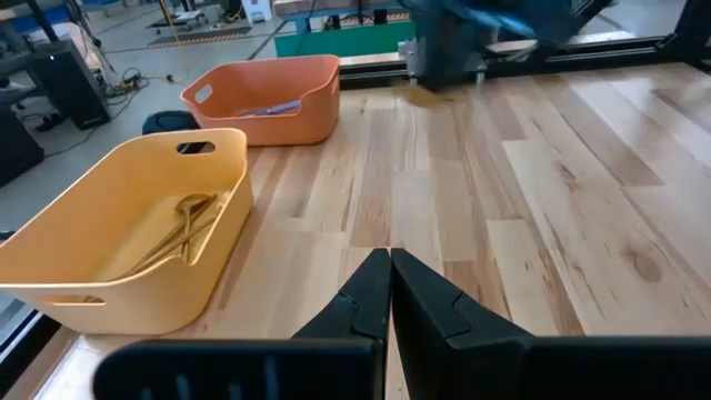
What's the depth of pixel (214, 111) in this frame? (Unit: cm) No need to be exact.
54
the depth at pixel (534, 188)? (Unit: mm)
365
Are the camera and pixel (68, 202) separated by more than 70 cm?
no
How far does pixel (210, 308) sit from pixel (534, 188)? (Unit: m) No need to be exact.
0.33
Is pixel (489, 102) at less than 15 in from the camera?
no
